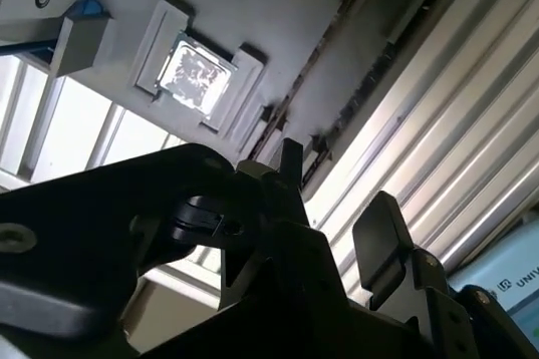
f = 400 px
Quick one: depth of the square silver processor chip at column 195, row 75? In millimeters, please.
It's about 230 millimeters away.
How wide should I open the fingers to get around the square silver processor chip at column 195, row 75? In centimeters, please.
The square silver processor chip at column 195, row 75: about 3.5 centimeters.
